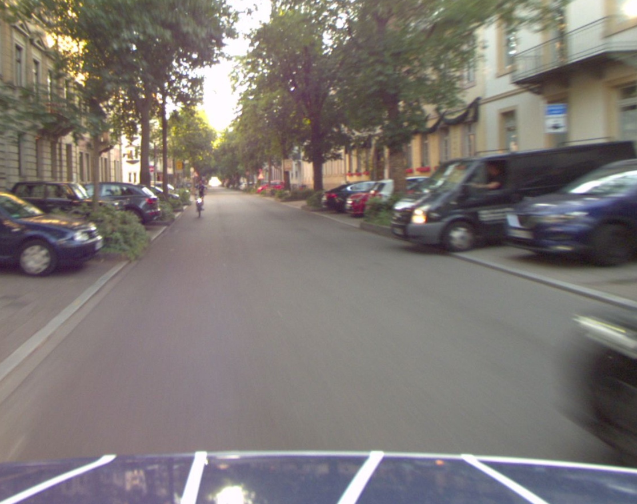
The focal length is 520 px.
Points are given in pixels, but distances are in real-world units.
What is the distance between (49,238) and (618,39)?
638 inches

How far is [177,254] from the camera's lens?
1206 cm

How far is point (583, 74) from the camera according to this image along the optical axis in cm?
1675

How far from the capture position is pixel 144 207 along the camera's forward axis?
1643 cm

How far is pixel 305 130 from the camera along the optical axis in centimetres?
2891

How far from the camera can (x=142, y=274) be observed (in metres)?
9.51

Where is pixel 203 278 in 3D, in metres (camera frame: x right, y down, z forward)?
(-2.06, 0.48, 9.00)

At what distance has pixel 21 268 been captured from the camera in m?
7.63

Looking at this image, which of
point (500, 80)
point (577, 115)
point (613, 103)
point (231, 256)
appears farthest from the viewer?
point (500, 80)

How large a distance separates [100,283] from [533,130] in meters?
17.0

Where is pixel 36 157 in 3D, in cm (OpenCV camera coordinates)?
(-1302, -428, 2160)

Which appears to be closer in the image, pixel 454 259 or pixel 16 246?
pixel 16 246

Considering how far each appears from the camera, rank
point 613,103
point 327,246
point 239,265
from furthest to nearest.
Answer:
point 613,103 > point 327,246 > point 239,265

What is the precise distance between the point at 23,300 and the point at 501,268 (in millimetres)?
8223

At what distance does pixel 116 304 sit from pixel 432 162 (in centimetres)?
2400

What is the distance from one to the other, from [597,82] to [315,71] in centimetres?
1312

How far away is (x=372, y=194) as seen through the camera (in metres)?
19.5

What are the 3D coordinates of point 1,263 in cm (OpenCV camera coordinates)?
(-511, 23, 759)

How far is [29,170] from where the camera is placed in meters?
20.5

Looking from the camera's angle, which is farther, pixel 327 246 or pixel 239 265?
pixel 327 246

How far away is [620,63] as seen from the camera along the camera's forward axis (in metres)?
15.3

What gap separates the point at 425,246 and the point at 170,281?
5328mm

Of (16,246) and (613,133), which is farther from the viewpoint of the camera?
(613,133)
